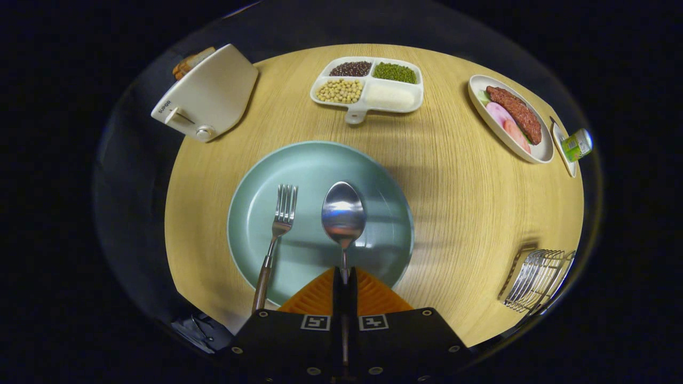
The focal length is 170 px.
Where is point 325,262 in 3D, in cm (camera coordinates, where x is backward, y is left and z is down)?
(-17.7, 2.2, 7.8)

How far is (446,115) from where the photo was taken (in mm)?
188

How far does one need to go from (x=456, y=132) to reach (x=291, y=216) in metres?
0.243

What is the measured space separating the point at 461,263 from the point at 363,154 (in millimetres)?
181

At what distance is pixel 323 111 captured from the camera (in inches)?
8.70

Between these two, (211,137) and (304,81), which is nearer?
(211,137)

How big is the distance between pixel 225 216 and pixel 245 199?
0.244 feet

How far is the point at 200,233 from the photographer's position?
8.77 inches

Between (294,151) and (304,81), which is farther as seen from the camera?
(304,81)

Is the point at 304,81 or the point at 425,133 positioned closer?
the point at 425,133

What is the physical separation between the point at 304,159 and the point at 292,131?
0.074 meters

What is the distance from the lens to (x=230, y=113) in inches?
8.23

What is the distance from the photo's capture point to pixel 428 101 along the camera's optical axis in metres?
0.197

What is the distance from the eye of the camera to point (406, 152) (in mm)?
191

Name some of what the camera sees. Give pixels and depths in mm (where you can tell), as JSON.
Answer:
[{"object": "wire holder", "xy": [539, 279]}, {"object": "tabletop", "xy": [470, 202], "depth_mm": 168}, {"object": "spoon", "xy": [343, 213], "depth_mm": 169}, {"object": "fork", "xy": [283, 225], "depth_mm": 188}, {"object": "plate", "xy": [256, 176], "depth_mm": 186}]

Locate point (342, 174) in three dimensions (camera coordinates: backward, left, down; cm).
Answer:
(-18.5, 0.4, -3.0)

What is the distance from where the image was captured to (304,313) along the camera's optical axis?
72 mm

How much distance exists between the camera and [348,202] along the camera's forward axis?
6.74 inches
